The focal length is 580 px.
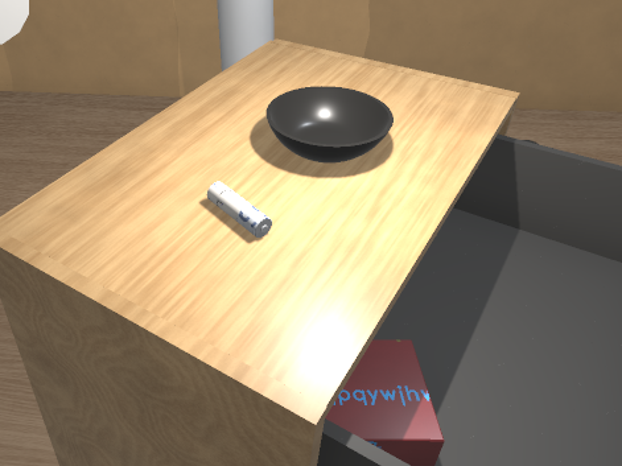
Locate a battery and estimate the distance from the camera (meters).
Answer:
(239, 209), 0.364 meters

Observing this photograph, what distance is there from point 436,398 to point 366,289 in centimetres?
13.4

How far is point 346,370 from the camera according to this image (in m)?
0.29

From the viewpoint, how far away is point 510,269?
539 millimetres

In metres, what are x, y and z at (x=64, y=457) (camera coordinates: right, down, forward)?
(-0.220, 0.203, 0.501)

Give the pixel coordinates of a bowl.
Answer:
(329, 122)

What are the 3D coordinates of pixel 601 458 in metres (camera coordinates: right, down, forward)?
(0.176, 0.140, 0.410)

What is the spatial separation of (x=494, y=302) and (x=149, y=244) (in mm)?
292

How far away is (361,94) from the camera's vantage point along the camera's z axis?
461mm

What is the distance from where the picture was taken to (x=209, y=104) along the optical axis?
49.3 cm

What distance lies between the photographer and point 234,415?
0.989ft

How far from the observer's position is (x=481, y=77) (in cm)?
127.1

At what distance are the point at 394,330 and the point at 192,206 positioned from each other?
191 mm

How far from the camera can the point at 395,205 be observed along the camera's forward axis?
401 millimetres

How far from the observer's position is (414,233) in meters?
0.38
